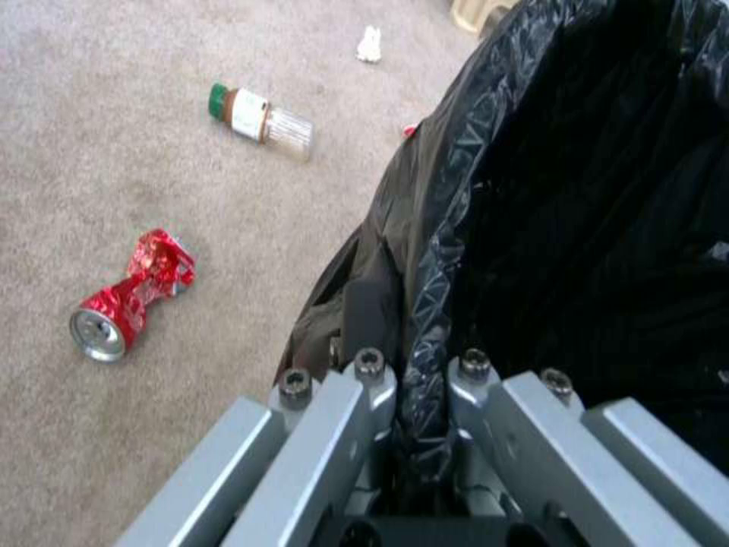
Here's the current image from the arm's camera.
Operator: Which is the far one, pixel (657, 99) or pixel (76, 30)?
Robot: pixel (76, 30)
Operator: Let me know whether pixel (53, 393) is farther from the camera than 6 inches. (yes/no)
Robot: yes
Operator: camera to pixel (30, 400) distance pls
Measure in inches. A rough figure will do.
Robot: 14
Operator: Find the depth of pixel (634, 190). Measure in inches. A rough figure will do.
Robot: 7
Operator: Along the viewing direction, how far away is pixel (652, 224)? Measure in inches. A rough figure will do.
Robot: 7
